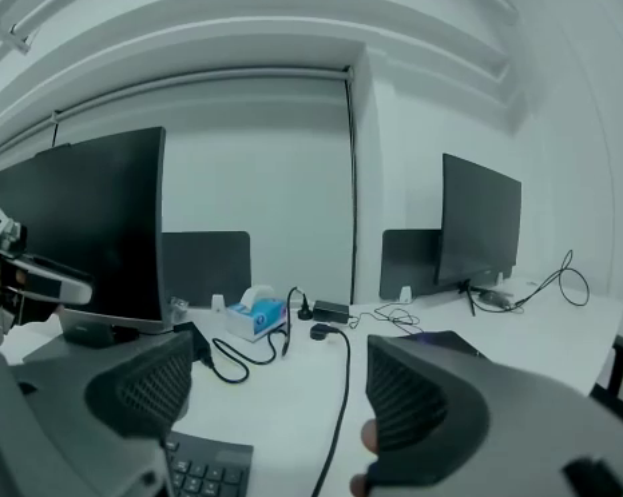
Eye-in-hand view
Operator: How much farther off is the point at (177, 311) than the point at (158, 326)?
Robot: Around 21.5 cm.
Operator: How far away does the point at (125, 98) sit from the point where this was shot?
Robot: Around 63.6 cm.
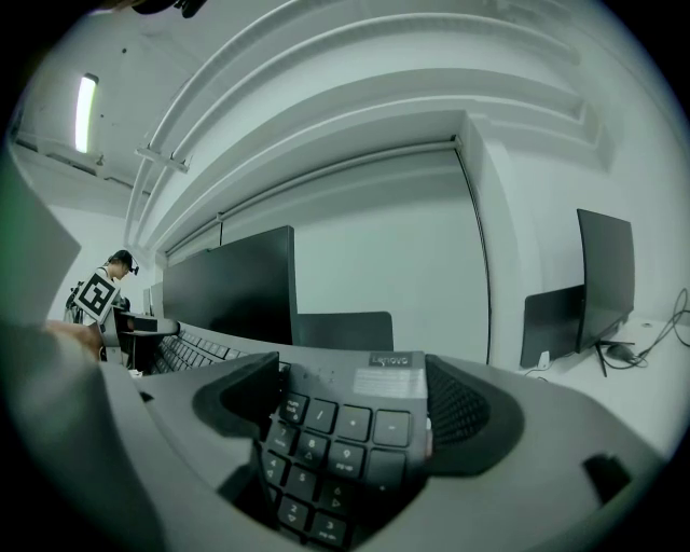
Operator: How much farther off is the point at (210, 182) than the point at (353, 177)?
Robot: Around 17.1 cm.
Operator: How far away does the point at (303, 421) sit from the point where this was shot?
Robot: Around 6.1 cm.
